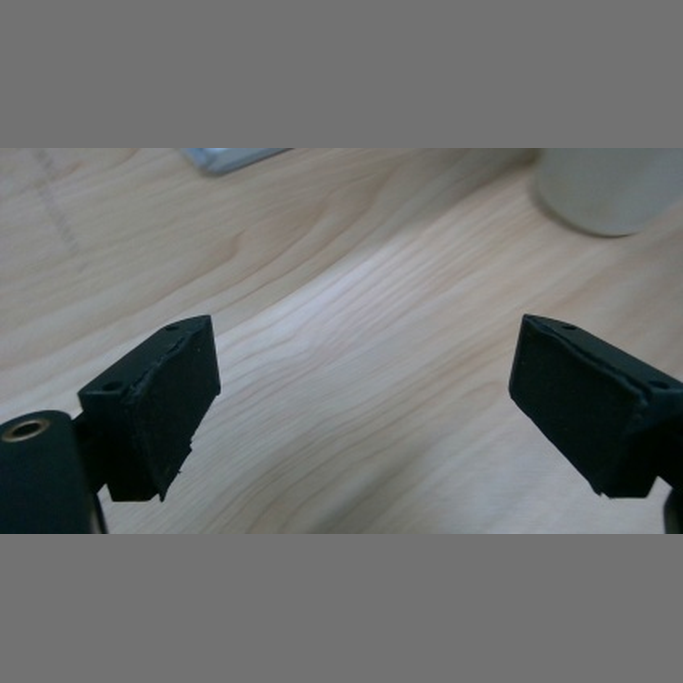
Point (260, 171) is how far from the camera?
0.201 m.
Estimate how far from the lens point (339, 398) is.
0.139 m.
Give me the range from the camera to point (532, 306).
0.168 m.
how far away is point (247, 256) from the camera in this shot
0.169 m.
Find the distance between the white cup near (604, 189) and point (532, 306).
0.069 m.
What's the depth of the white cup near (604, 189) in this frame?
0.171 m.
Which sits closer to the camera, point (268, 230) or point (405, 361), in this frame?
Point (405, 361).
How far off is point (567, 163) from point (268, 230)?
0.156 m.
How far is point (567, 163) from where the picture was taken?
0.176 m.
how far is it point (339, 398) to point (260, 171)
0.143 m.
